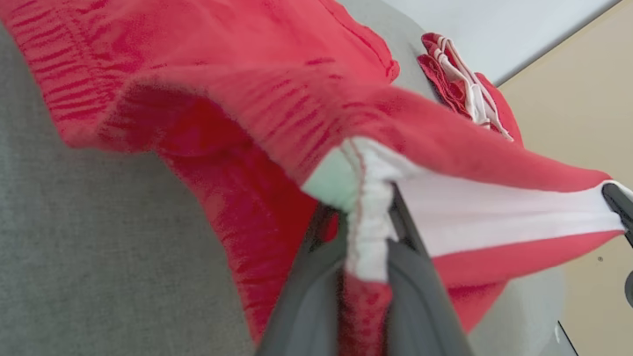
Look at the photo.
i need the depth for the surface at (25, 152)
Tell me briefly.
Roughly 6 inches from the viewpoint.
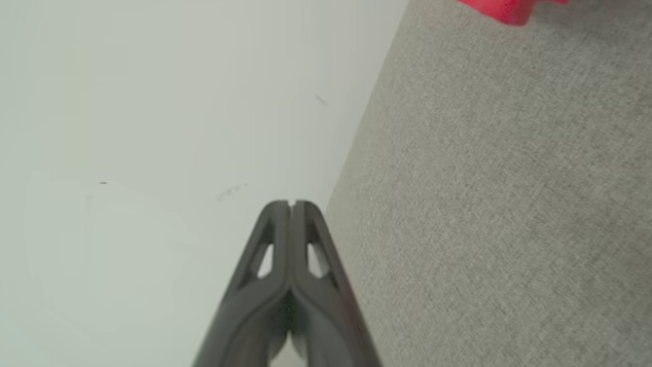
i need the depth for the surface at (450, 302)
Tell me briefly.
Roughly 10 inches from the viewpoint.
